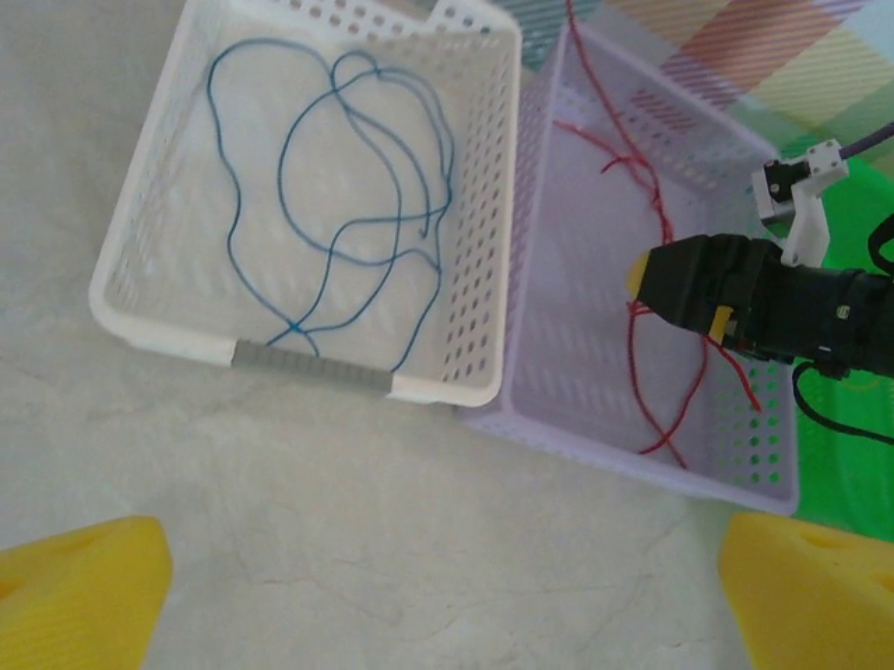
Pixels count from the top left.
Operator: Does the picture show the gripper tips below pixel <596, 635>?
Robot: no
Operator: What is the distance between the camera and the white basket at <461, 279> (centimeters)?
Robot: 39 cm
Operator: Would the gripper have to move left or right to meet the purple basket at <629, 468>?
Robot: right
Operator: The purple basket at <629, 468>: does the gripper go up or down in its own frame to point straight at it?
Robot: down
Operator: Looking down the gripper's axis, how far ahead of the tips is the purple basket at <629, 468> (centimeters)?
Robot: 21 cm
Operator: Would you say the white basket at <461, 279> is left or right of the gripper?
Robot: right
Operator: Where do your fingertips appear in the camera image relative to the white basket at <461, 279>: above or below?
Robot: below
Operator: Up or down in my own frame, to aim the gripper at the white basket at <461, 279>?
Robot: down
